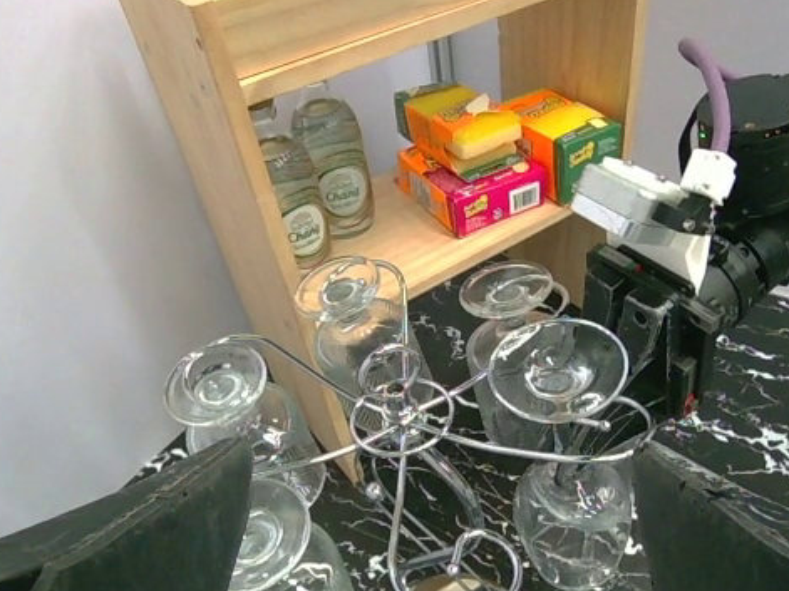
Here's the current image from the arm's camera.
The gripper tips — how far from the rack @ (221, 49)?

Distance is 0.362 metres.

